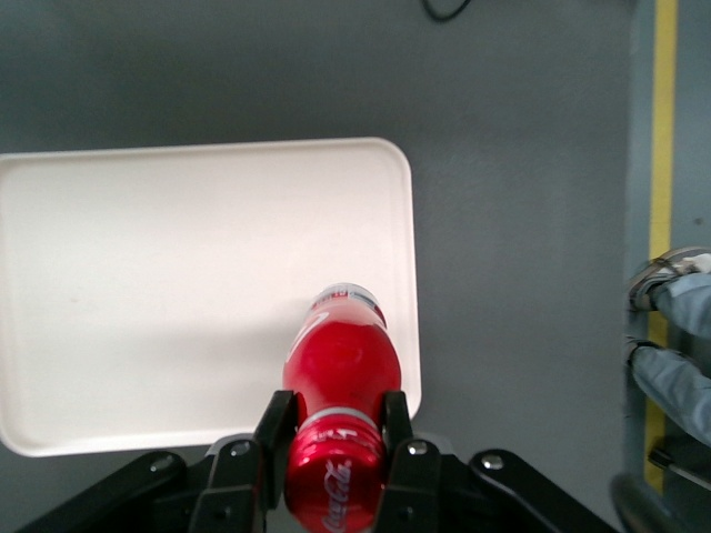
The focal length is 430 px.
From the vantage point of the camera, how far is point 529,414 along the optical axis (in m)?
0.419

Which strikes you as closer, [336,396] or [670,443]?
[336,396]

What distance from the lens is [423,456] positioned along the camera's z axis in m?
0.103

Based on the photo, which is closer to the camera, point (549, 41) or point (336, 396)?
point (336, 396)

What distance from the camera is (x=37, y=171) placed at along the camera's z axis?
37.9cm

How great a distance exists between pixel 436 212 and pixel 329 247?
0.346 ft

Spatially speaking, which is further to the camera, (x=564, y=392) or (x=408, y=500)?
(x=564, y=392)

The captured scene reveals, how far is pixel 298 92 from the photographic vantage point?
1.284ft

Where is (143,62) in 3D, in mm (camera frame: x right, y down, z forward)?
(-195, -184, 382)

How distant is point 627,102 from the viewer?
41.4cm

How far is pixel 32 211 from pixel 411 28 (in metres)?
0.383

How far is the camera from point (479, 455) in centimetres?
10.4

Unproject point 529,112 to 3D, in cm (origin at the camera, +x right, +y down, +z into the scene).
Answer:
(16.1, -14.8, 40.7)

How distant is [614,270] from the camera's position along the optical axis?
0.420m

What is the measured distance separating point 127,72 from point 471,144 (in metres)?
0.321

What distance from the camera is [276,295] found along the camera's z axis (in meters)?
0.397

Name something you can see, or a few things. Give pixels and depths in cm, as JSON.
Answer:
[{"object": "cream-white tray", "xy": [168, 279], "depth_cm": 39.0}, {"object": "coke bottle", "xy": [339, 360], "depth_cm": 15.7}]

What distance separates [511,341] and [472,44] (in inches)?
11.23
